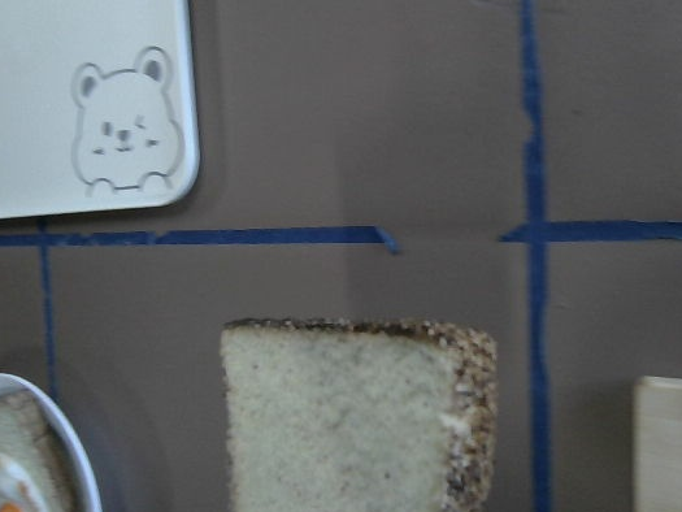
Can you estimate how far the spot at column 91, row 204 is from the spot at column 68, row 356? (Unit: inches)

5.1 in

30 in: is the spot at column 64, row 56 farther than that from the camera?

nope

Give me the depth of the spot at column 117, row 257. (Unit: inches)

18.1 in

